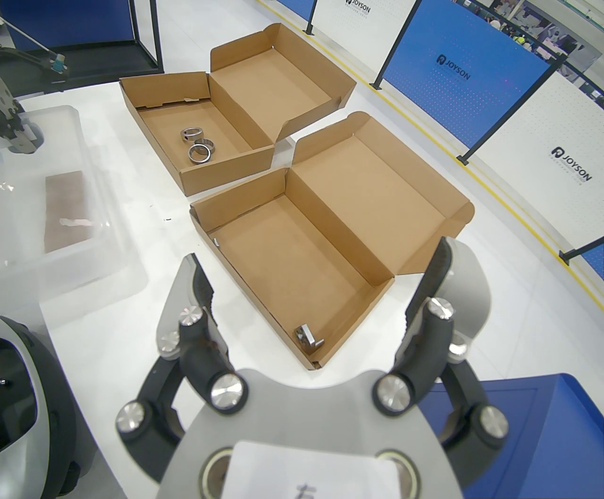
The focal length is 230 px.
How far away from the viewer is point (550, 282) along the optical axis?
1810mm

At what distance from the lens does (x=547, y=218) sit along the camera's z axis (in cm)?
214.9

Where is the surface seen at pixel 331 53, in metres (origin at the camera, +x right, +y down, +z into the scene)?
(0.263, -2.479, 2.977)

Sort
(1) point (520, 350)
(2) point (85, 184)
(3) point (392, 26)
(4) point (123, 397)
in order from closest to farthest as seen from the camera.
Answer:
1. (4) point (123, 397)
2. (2) point (85, 184)
3. (1) point (520, 350)
4. (3) point (392, 26)

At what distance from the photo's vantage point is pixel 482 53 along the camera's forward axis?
201.5 centimetres

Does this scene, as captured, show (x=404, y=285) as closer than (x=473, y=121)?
Yes

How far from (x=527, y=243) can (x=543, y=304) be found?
609mm

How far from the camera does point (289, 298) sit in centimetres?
40.4

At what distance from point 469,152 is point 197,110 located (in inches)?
109.03

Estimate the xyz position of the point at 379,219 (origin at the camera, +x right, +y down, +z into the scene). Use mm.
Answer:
(141, -39, 469)

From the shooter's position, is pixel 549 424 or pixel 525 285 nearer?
pixel 549 424

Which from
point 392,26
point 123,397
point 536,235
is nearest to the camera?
point 123,397

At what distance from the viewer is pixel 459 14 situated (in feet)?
6.568

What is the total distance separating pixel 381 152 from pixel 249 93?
1.189ft

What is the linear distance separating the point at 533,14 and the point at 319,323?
3.022 m

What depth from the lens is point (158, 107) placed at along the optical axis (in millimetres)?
544

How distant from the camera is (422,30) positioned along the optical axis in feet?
7.476

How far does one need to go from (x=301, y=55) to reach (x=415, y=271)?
0.605 meters

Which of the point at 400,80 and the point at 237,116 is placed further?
the point at 400,80

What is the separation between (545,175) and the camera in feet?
6.689

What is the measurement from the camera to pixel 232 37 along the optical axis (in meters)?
2.442

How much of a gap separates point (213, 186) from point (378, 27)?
333.4 cm

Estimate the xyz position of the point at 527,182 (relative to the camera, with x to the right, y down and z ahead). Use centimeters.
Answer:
(210.8, -54.2, 216.1)
